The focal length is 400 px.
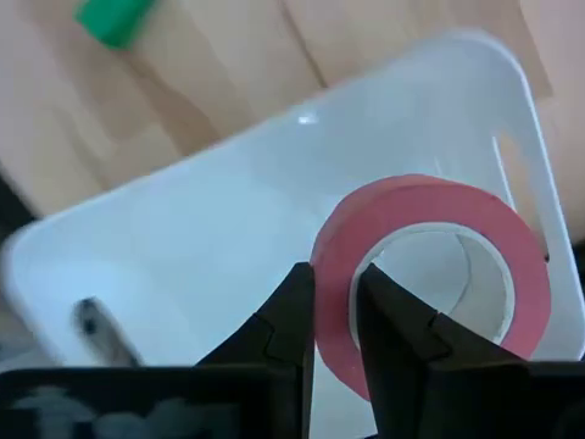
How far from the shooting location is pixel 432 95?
0.194m

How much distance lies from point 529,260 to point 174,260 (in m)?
0.190

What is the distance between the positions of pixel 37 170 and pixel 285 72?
0.496 ft

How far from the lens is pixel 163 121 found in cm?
21.1

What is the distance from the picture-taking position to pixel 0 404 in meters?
0.037

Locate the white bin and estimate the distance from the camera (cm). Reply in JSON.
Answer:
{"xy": [198, 232], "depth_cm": 23.1}

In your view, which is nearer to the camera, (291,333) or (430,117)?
(291,333)

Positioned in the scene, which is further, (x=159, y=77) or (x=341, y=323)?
(x=159, y=77)

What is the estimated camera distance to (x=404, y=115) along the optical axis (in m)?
0.198

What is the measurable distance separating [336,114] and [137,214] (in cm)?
12.6

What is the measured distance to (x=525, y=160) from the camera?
0.200m

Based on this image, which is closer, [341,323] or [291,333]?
[291,333]

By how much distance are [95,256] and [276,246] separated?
0.361 feet

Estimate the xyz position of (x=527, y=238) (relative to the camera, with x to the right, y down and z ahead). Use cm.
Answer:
(6.1, 0.5, 10.2)

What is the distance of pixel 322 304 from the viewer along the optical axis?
0.101 metres

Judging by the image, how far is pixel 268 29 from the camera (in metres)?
0.191

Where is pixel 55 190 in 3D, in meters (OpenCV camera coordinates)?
(-0.136, -0.017, 0.231)

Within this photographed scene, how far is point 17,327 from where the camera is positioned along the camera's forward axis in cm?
50.6
